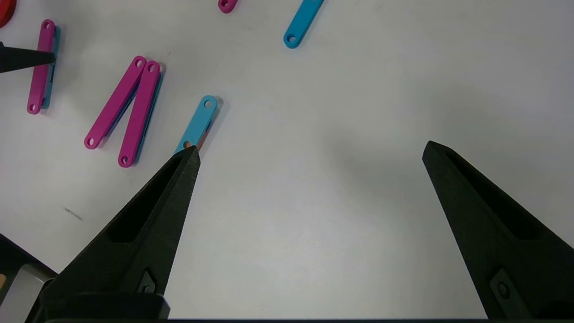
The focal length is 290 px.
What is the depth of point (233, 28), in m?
0.334
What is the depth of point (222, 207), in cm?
31.2
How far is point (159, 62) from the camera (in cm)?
35.3
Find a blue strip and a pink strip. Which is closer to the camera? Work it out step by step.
Blue strip: pixel (302, 26), depth ≈ 30.5 cm
Pink strip: pixel (128, 82), depth ≈ 34.7 cm
Comparison: 30.5 < 34.7
Closer: blue strip
